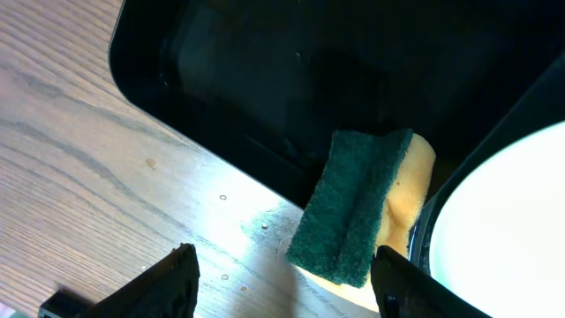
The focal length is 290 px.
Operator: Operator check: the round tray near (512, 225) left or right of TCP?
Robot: right
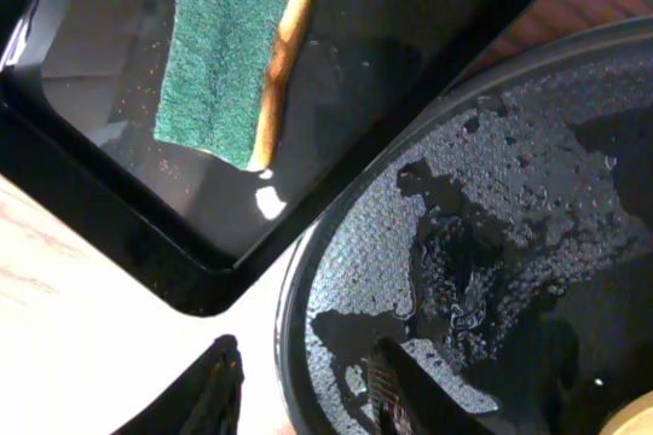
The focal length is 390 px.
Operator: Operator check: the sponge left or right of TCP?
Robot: left
